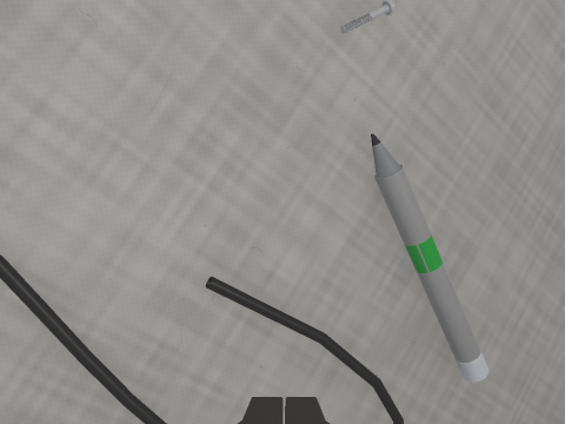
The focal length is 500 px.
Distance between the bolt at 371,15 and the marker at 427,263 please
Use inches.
4.1 inches.
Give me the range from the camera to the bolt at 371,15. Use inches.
7.8 inches.
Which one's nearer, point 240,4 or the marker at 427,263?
Point 240,4.
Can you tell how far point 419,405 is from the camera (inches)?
9.1 inches.
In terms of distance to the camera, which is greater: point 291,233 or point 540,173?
Point 540,173.
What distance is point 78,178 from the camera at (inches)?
6.4 inches.
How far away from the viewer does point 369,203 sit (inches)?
8.2 inches.
